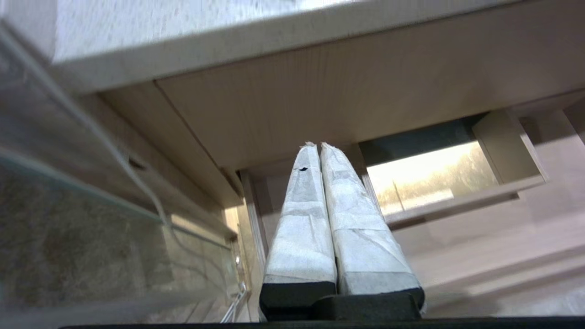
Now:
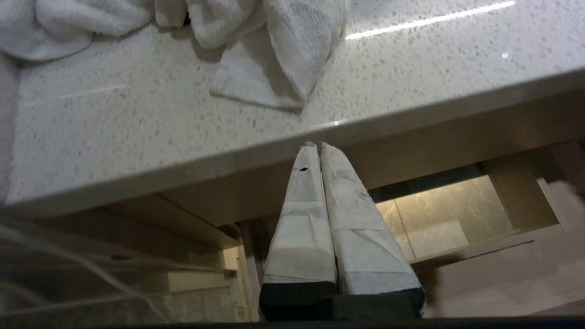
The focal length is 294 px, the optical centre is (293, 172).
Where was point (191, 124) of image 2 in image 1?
hidden
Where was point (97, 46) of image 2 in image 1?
hidden
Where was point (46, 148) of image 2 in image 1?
hidden
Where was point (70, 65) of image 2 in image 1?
hidden
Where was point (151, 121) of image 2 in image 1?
hidden
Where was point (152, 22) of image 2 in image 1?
out of view
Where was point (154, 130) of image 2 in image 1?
hidden
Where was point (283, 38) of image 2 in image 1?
out of view
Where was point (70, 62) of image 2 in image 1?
hidden
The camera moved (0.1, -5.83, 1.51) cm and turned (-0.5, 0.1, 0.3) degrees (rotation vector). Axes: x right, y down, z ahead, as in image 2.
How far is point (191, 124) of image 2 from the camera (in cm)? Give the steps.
Same point in image 1: hidden, so can't triangulate
Depth ≈ 36.6 cm
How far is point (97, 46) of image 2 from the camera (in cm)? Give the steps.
Same point in image 1: hidden, so can't triangulate
Depth ≈ 41.5 cm
